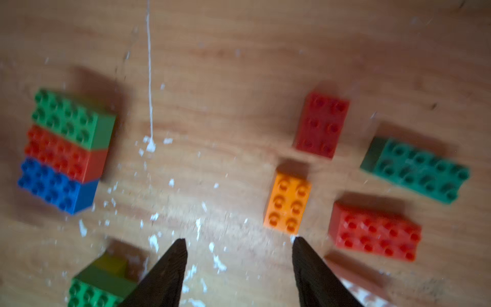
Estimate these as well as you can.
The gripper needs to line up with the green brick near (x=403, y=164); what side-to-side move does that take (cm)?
13.2 cm to the right, roughly.

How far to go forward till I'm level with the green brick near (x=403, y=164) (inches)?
Roughly 2.3 in ahead of the tips.

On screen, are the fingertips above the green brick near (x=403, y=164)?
No.

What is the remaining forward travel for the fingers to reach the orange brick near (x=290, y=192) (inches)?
The orange brick near (x=290, y=192) is 2.4 in ahead.

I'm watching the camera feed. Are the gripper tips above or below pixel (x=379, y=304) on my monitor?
The gripper tips appear above pixel (x=379, y=304) in the image.

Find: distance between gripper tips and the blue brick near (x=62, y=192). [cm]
My estimate: 18.3 cm.

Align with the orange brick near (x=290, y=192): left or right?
Right!

